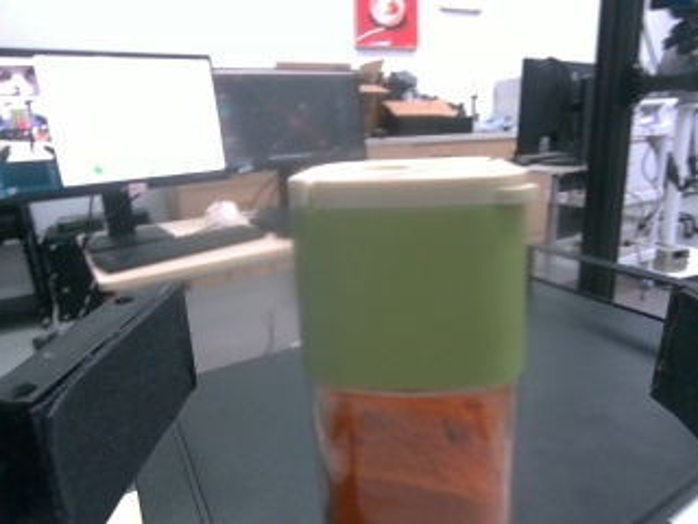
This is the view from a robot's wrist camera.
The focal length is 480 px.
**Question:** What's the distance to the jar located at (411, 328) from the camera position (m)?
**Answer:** 0.11

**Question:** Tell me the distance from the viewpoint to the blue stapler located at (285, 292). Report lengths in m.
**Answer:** blue stapler not found

